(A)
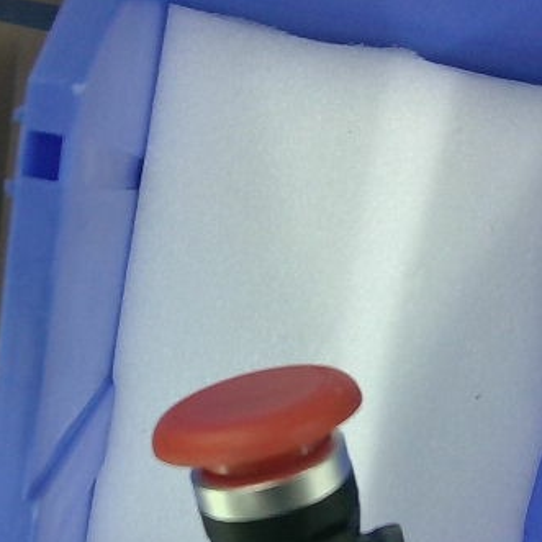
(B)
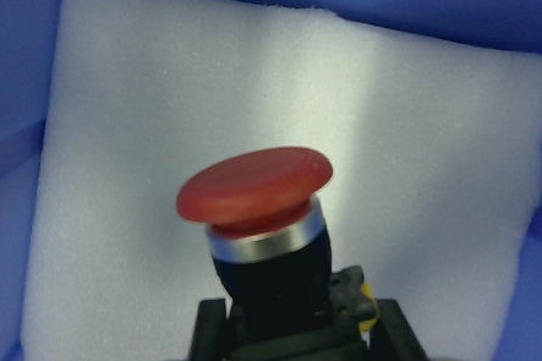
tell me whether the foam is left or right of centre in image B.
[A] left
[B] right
A
